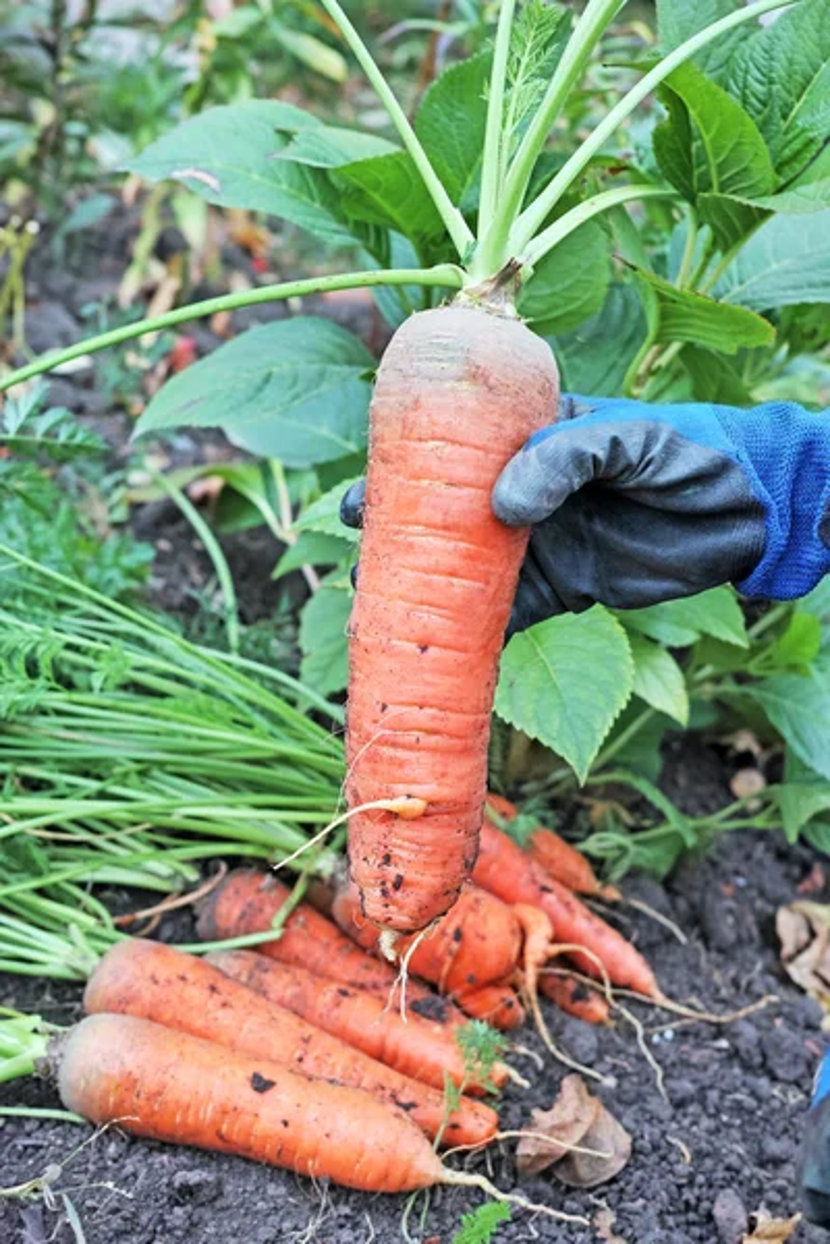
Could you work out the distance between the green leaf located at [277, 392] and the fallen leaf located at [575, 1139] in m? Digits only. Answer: 0.348
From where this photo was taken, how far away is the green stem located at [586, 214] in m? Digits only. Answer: 0.708
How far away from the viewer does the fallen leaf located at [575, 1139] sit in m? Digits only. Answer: 0.711
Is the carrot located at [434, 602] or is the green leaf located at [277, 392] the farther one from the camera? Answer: green leaf
